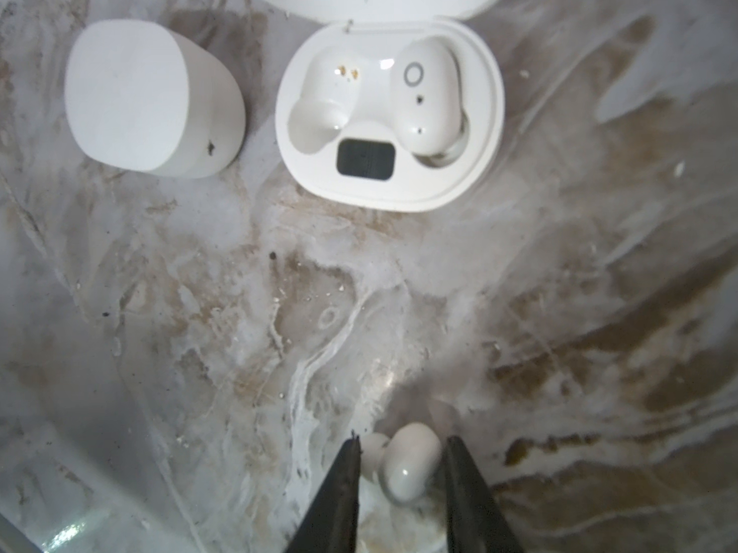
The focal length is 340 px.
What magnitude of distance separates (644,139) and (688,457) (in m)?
0.07

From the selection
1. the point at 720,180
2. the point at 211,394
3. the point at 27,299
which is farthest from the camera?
the point at 27,299

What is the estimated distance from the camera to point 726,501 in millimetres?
70

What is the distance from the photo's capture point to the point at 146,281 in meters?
0.15

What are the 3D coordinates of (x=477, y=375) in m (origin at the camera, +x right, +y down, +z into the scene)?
(0.030, 0.026, 0.092)

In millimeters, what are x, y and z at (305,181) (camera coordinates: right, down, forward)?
(-16, -24, 91)

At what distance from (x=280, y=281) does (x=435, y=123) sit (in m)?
0.07

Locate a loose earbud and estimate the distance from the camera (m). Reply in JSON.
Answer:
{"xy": [410, 462], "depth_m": 0.091}

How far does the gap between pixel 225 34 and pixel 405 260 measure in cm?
9.8

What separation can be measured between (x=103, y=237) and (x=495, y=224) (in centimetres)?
17.0

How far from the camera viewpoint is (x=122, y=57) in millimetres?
106

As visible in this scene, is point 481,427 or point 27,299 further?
point 27,299

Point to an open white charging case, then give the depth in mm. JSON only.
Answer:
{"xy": [387, 190], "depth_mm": 79}

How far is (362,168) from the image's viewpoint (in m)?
0.08

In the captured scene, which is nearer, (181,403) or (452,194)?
(452,194)

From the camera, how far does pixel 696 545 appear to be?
73 millimetres

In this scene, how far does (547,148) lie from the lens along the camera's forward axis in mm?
78

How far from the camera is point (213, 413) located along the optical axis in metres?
0.14

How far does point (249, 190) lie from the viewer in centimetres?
12.2
